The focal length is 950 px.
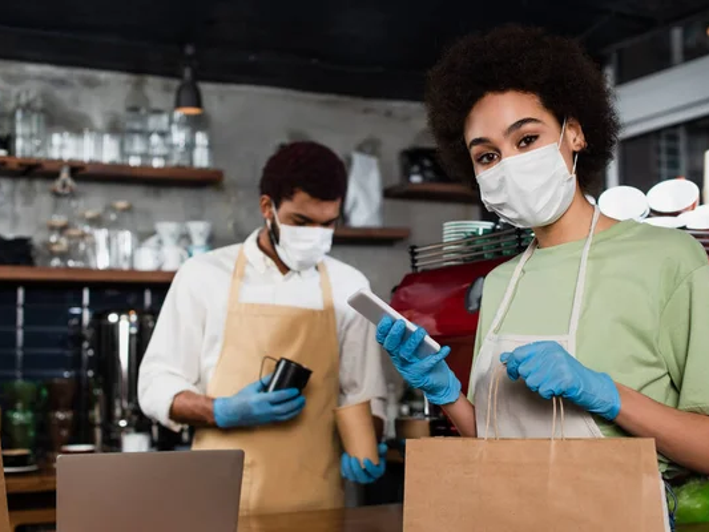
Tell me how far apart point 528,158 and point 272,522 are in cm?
89

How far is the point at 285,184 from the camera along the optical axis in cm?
271

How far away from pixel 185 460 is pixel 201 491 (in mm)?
54

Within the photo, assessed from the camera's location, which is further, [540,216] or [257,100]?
[257,100]

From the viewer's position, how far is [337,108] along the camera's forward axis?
17.2 feet

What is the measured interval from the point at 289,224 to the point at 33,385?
196 cm

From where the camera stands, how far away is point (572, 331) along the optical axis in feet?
4.77

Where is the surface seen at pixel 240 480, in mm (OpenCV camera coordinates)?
(-168, 315, 1400)

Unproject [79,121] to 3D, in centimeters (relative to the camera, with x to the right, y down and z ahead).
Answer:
(-134, -71, 468)

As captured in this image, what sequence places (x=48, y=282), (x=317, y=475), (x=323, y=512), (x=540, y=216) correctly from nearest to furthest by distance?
(x=540, y=216), (x=323, y=512), (x=317, y=475), (x=48, y=282)

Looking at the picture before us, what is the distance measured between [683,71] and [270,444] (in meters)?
2.88

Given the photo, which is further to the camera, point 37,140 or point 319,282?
point 37,140

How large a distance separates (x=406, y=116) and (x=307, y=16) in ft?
4.23

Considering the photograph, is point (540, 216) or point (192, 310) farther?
point (192, 310)

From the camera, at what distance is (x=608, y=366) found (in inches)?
55.4

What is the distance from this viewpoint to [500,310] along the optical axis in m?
1.61

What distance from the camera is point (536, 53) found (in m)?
1.60

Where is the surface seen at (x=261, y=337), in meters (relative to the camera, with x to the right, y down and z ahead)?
(-0.26, 0.20, 2.70)

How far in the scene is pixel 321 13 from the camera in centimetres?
418

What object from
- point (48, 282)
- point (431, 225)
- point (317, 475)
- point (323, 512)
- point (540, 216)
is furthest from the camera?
point (431, 225)

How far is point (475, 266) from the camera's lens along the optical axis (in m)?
2.01

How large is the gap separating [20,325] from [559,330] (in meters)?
3.55

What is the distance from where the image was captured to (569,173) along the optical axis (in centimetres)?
157
